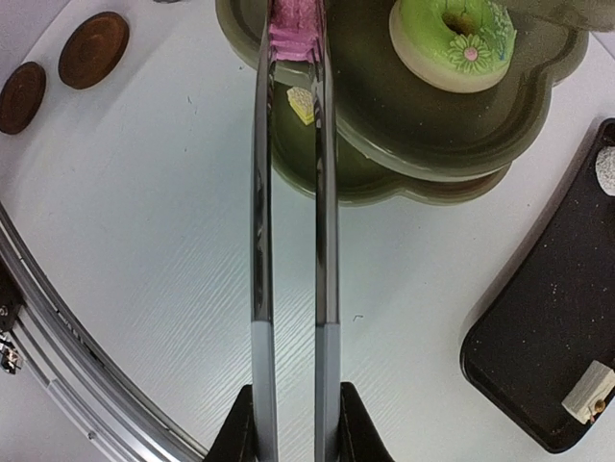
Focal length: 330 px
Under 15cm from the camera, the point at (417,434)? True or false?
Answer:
False
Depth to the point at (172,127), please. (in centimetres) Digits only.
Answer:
30.6
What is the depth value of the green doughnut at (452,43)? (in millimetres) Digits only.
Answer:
127
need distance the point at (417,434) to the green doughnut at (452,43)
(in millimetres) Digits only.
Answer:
336
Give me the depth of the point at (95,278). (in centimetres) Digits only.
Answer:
31.2
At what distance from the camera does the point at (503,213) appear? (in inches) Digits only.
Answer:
10.9
